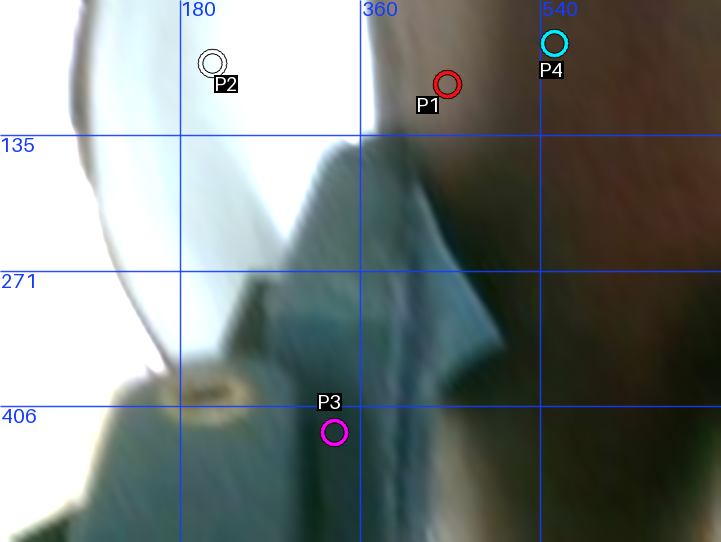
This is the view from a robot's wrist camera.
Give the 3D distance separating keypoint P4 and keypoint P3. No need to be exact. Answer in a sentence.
In the real scene, keypoint P4 and keypoint P3 are separated by 3 cm, point to point.
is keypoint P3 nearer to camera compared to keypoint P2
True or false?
true
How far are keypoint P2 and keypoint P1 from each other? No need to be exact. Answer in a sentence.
Taking depth into account, keypoint P2 and keypoint P1 are 9 cm apart.
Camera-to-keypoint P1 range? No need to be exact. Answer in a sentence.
The z-distance from the camera to keypoint P1 is 8 cm.
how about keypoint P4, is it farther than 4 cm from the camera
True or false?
true
